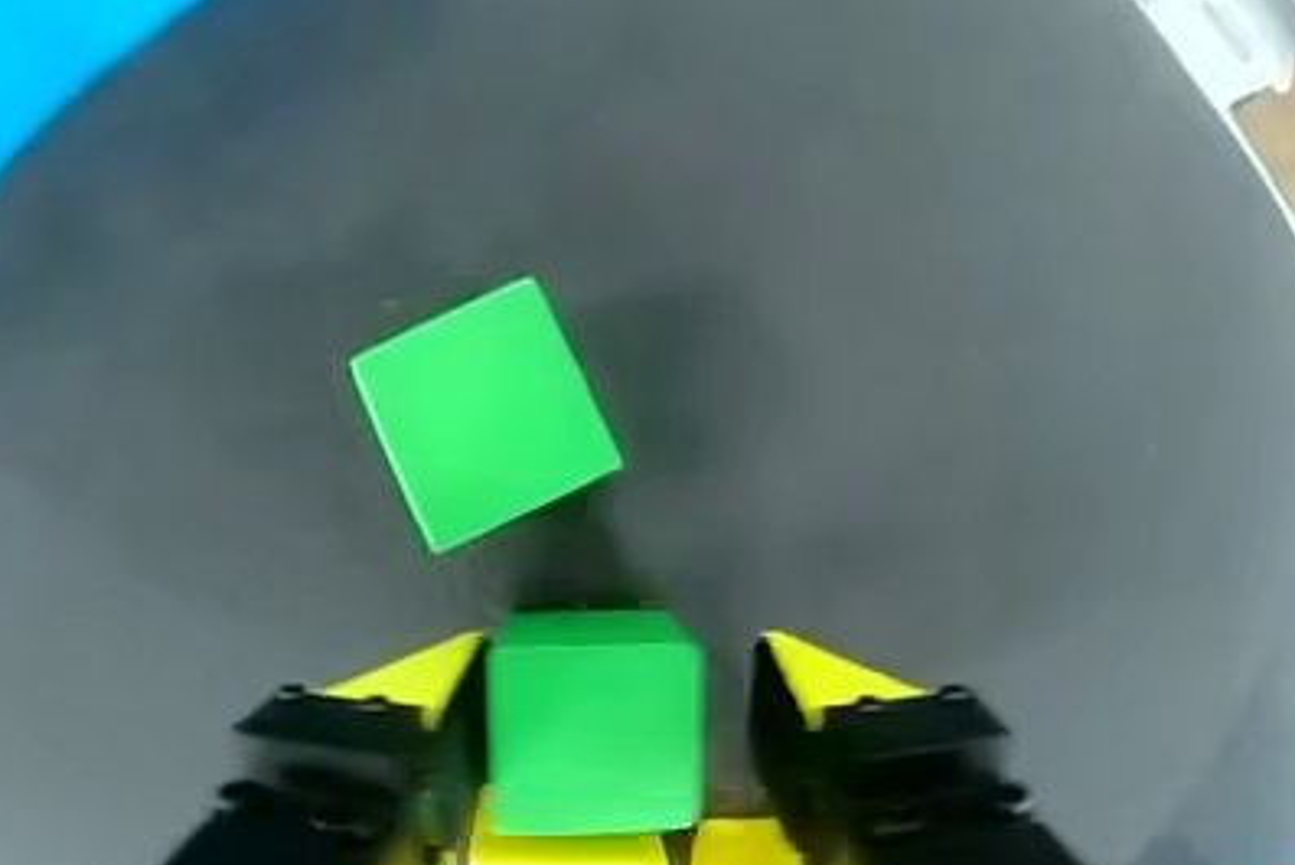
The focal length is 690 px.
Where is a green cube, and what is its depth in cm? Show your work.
Pixel: (477, 399)
Edge pixels: (439, 319), (529, 511)
Apparent span = √((529 − 439)² + (511 − 319)²) = 212 px
Physical span ≈ 2.8 cm
Depth = focal length × physical span ÷ apparent span = 690 × 2.8 ÷ 212 = 9.1 cm
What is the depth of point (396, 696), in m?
0.075
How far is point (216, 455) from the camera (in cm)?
10.8
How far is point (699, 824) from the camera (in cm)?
10.9
